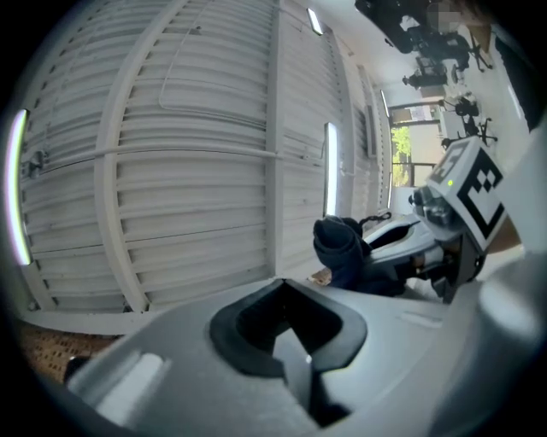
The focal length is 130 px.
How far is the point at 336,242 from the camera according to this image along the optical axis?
117 mm

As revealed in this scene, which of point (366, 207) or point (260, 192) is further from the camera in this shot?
point (366, 207)

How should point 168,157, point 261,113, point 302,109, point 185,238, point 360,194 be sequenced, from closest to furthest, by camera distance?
point 168,157, point 185,238, point 261,113, point 302,109, point 360,194

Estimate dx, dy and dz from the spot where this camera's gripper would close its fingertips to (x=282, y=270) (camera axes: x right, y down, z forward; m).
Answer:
(0.035, 0.542, 1.256)

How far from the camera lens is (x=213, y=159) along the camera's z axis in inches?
37.83

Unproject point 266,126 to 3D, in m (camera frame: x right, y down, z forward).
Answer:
(-0.125, -0.908, 1.142)

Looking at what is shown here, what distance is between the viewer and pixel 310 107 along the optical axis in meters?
1.44

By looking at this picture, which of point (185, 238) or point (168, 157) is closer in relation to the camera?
point (168, 157)

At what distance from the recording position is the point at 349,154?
77.91 inches

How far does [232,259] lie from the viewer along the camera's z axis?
1209 millimetres

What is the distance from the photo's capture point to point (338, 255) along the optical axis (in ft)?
0.36

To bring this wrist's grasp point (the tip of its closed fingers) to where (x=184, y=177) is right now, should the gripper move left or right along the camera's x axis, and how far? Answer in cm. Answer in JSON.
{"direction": "left", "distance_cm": 74.9}

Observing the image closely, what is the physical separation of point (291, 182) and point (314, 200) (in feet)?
1.56

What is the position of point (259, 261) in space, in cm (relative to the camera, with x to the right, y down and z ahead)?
(-21.6, 50.8, 139.6)

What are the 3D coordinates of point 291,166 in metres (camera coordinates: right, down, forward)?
(0.152, -0.586, 1.423)

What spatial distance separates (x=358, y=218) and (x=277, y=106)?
2.78m

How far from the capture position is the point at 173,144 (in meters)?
0.73

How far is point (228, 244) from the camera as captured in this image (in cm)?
116.3

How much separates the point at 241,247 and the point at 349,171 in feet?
6.93

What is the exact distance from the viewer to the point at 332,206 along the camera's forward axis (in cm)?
134.3

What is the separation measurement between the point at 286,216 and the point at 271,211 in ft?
1.04

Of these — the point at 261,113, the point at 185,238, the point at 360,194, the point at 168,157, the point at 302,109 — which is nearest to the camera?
the point at 168,157

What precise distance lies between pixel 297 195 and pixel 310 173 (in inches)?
14.49

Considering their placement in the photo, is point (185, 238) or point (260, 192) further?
point (260, 192)

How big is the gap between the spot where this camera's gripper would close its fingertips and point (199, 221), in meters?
1.10

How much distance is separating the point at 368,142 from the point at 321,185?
194.7cm

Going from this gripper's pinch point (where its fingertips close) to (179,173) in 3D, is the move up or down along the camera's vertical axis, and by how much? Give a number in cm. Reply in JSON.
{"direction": "up", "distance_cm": 38.9}
